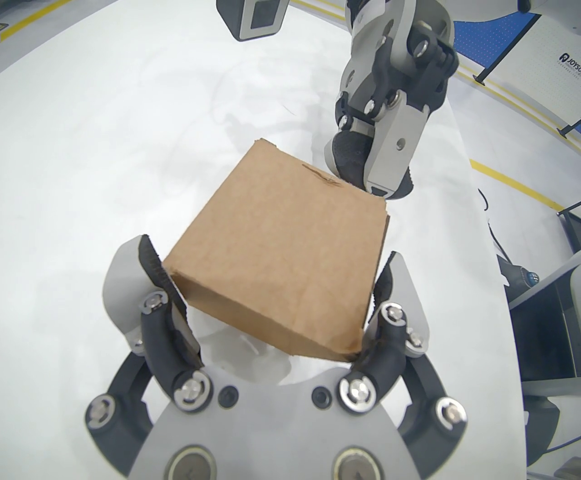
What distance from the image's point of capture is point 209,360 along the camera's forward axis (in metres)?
0.135

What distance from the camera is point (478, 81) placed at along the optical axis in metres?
2.230

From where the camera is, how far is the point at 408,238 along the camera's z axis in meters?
0.226

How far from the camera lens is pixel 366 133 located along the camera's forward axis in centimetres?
13.3

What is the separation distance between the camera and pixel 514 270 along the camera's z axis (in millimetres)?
596

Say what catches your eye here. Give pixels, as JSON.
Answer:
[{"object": "small dark scuff", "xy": [324, 178]}]

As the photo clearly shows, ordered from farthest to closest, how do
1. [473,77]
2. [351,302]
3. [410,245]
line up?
[473,77] > [410,245] > [351,302]

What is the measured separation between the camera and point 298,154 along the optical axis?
232 mm

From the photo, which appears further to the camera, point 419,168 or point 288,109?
point 419,168

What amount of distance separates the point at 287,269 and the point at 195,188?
130mm

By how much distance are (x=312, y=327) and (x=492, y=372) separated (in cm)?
23.2

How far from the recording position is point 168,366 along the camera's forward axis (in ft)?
0.211

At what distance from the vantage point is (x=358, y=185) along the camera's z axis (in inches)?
5.04

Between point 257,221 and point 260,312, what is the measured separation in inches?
1.61

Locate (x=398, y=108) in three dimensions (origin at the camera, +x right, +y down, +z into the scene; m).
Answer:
(0.062, -0.069, 0.108)

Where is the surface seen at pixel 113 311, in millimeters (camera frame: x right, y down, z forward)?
(-60, 25, 77)

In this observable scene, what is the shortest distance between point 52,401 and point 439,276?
314mm

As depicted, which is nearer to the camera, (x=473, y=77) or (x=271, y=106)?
(x=271, y=106)
